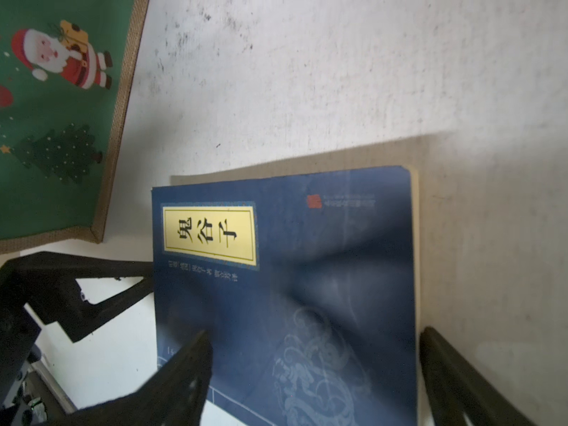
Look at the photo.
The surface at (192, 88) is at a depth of 19 centimeters.
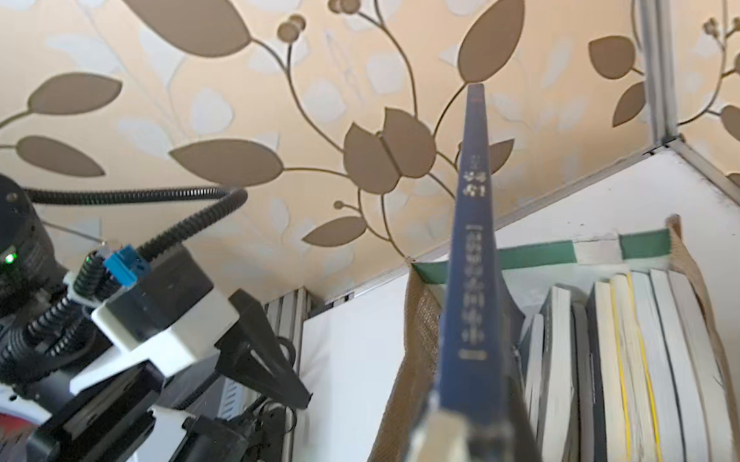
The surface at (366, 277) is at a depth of 89 centimeters.
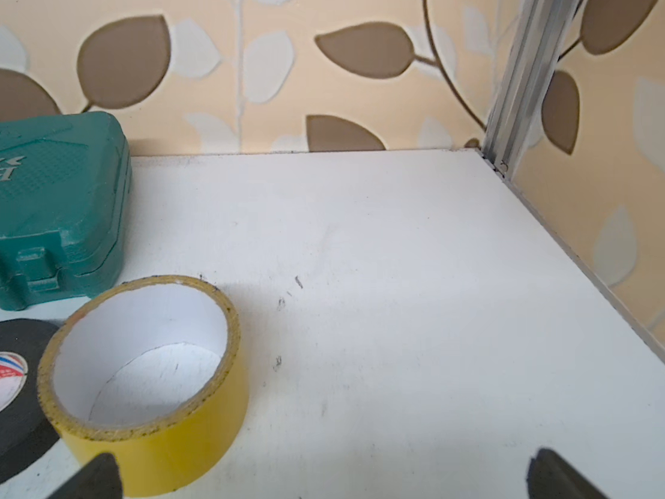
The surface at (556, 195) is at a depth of 42 centimeters.
